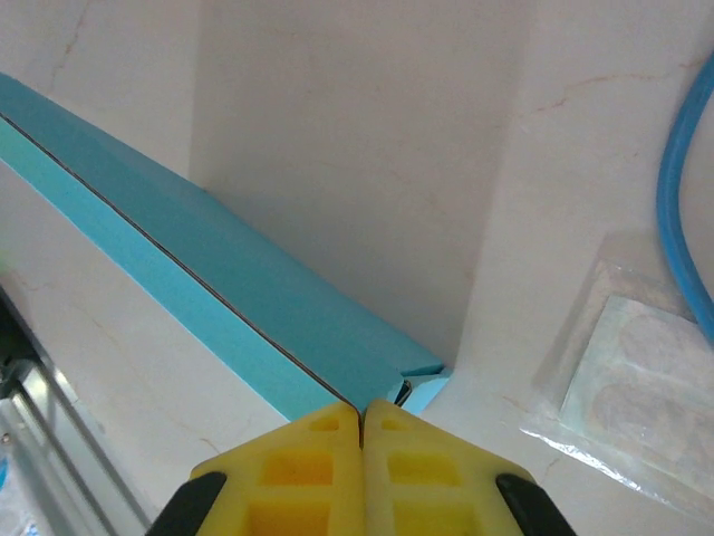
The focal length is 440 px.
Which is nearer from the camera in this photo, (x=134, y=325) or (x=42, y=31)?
(x=134, y=325)

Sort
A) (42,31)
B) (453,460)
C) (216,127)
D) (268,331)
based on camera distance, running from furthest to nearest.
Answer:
1. (42,31)
2. (216,127)
3. (268,331)
4. (453,460)

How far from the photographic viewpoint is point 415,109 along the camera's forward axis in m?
0.24

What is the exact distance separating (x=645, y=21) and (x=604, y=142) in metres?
0.06

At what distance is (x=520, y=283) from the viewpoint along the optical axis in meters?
0.22

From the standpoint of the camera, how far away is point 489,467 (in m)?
0.07

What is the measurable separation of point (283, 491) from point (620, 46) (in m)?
0.24

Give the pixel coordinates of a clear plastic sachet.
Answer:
[625,385]

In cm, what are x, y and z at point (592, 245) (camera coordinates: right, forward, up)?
(11.3, 20.7, 1.1)

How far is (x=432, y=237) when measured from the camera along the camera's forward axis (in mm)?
236

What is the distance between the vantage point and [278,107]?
279mm

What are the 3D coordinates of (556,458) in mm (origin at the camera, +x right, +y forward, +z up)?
(95, 206, -90)

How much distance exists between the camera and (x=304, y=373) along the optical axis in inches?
4.09

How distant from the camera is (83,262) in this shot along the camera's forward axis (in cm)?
33.6

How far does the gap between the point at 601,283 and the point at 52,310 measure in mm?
385

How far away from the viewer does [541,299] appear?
0.21m

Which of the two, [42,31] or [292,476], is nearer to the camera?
[292,476]

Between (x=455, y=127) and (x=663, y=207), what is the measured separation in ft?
0.34
